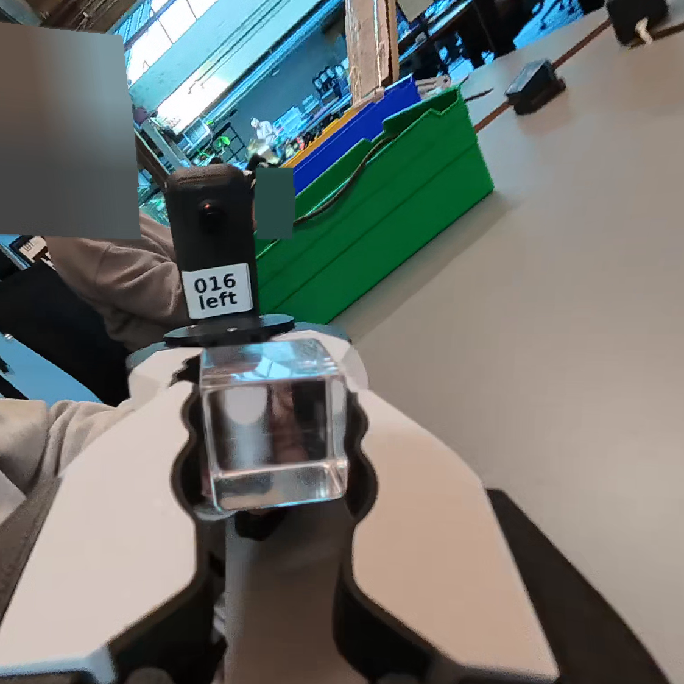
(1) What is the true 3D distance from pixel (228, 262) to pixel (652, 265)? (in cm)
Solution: 22.8cm
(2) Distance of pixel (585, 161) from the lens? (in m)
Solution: 0.468m
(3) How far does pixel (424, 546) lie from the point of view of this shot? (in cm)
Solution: 7.9cm
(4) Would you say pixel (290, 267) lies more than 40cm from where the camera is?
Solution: yes
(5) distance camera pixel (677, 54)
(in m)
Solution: 0.543m
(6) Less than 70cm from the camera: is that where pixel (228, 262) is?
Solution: yes
